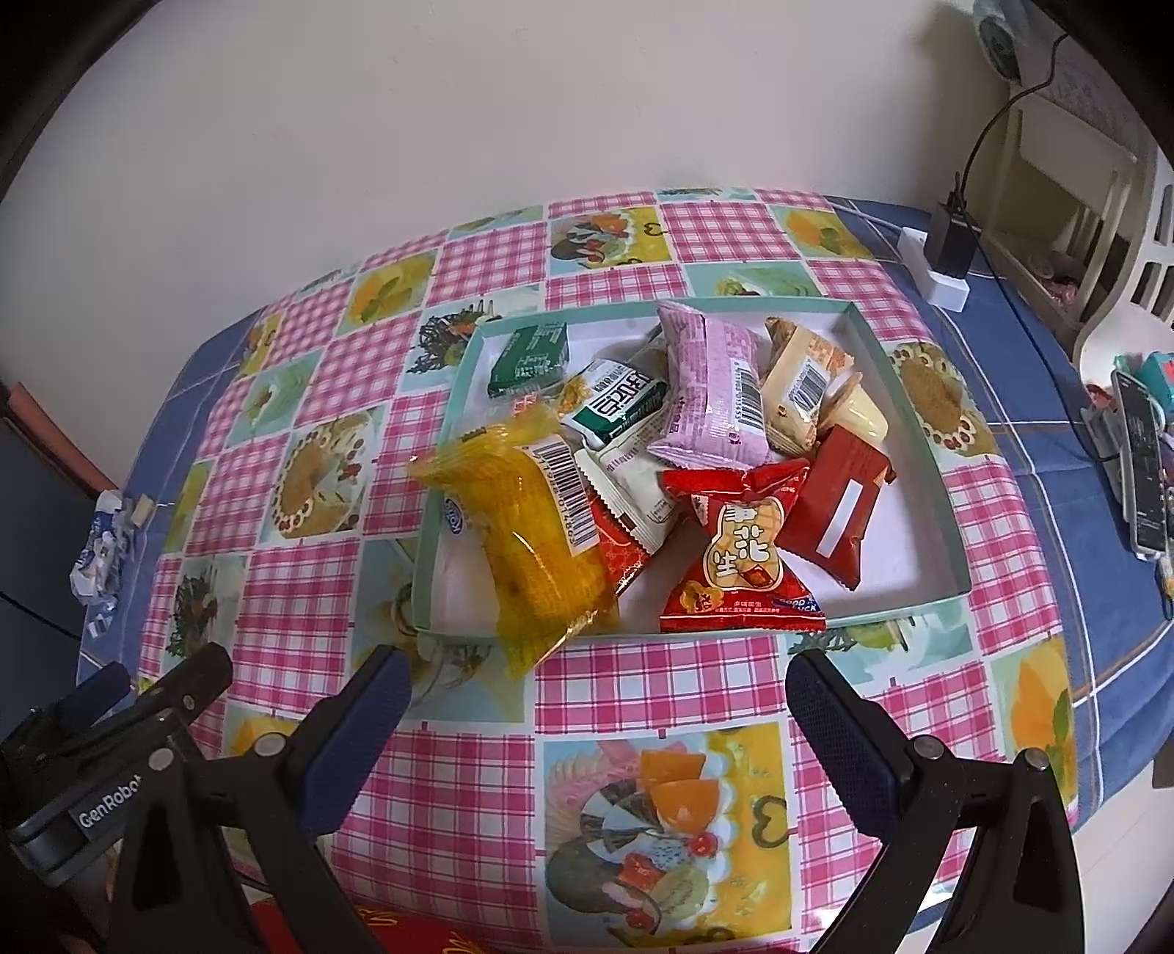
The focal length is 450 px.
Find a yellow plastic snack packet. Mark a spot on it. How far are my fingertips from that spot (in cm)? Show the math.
Where the fingertips would meet: pixel (598, 641), depth ≈ 12.9 cm
Yellow plastic snack packet: pixel (511, 475), depth ≈ 17.1 cm
Forward = object depth - fingertip depth = 17.1 - 12.9 = 4.2 cm
Right of the fingertips ≈ -3.3 cm
Down from the fingertips ≈ -5.2 cm
Total distance = √(forward² + right² + down²) = √(4.2² + (-3.3)² + (-5.2)²) = 7.5 cm
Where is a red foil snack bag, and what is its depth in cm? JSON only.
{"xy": [739, 584], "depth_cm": 18.1}
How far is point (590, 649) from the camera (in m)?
0.22
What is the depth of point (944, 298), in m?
0.30
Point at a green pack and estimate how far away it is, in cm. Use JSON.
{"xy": [536, 356], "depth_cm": 27.2}
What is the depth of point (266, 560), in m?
0.28
